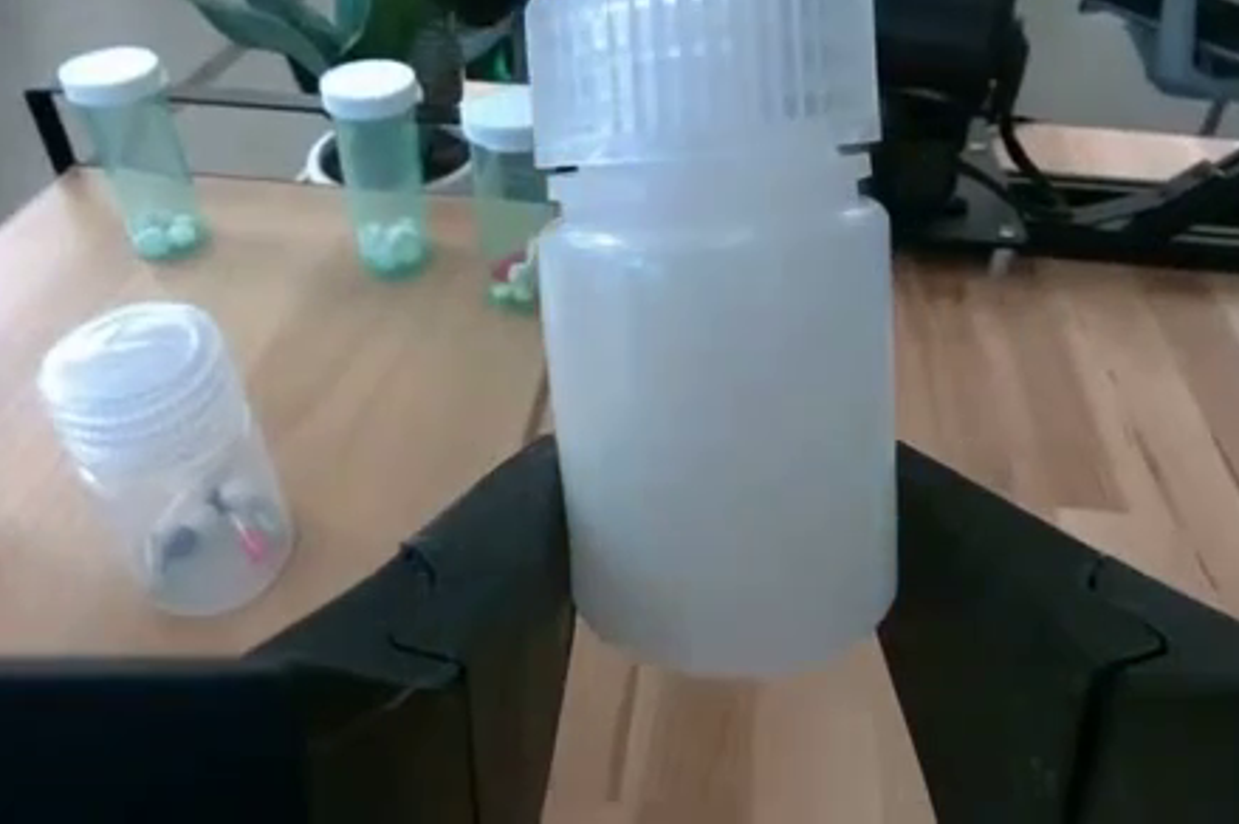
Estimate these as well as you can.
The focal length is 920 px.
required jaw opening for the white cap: 3.6cm
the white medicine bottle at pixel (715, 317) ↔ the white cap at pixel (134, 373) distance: 15.2cm
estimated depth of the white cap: 18.5cm
